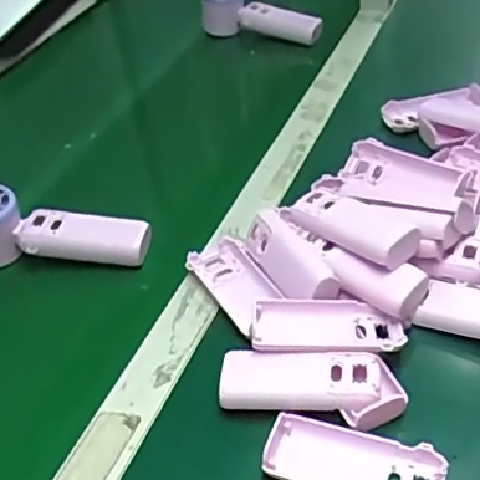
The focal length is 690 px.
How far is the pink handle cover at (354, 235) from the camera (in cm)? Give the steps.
Opposite edges: (297, 200), (415, 253)
Actual span ≈ 10.1 cm
Apparent span = sqrt((415 - 297)^2 + (253 - 200)^2) = 129 px
Depth = focal length * actual span / apparent span = 690 * 10.1 / 129 = 54.0 cm
